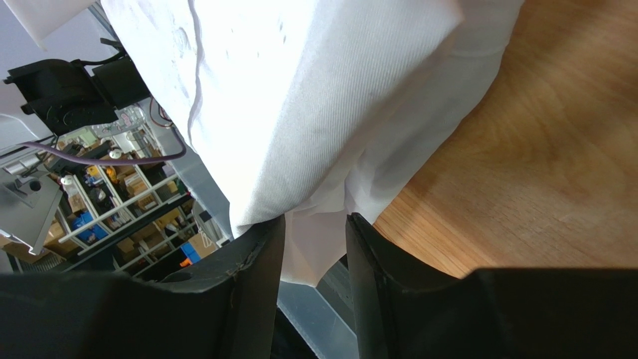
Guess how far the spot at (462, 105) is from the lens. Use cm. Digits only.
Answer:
10.2
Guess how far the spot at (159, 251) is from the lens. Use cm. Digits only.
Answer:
453.3
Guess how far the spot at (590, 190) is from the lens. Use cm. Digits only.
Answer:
9.1
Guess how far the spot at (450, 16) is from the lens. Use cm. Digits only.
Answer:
6.8
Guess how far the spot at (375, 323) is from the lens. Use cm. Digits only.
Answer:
7.5
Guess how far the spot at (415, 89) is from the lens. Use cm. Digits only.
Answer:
8.9
